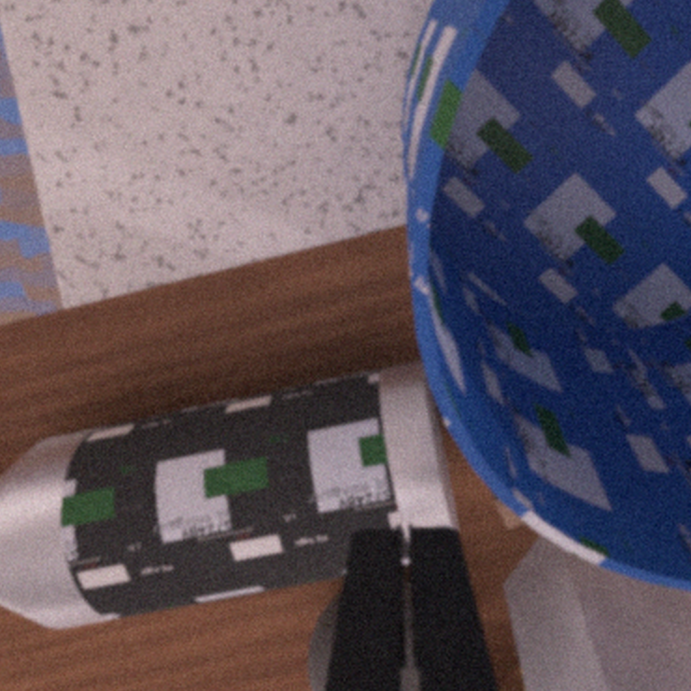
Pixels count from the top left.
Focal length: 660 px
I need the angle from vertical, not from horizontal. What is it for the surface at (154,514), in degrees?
53
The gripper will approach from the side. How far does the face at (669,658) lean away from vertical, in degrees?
0
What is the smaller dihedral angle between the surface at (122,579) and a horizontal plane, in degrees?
4
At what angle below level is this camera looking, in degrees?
61
